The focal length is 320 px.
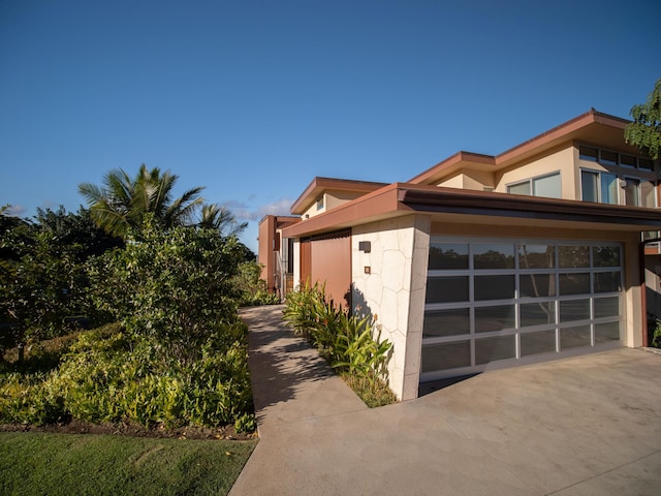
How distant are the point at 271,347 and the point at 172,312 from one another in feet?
12.7

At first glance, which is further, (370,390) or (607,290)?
(607,290)

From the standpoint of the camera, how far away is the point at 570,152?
10.1 m

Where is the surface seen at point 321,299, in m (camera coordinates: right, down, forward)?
(-0.26, 1.53, 9.51)

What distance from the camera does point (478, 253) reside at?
6.57 metres

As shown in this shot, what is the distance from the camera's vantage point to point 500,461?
3695 mm

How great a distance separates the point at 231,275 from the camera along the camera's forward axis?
554 centimetres

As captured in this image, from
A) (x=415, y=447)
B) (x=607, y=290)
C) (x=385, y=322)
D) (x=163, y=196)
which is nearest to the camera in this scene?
(x=415, y=447)

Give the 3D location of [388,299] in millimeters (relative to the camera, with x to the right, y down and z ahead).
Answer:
(1058, 927, 5773)

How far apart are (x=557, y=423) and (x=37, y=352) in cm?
988

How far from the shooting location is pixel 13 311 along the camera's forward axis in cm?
607

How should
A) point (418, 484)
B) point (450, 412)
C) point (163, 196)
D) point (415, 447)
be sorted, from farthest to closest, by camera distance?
point (163, 196)
point (450, 412)
point (415, 447)
point (418, 484)

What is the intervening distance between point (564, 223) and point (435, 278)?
3.19 m

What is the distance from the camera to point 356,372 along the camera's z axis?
20.2 feet

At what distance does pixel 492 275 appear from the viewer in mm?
6711

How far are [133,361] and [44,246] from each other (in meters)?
3.05

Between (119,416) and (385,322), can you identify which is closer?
(119,416)

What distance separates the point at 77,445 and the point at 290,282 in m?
12.4

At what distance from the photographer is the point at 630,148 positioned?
10953 mm

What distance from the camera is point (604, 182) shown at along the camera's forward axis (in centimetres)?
1071

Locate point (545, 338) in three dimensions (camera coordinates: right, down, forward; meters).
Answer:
(5.01, 2.10, 7.41)

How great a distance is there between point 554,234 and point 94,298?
381 inches

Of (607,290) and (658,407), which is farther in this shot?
(607,290)
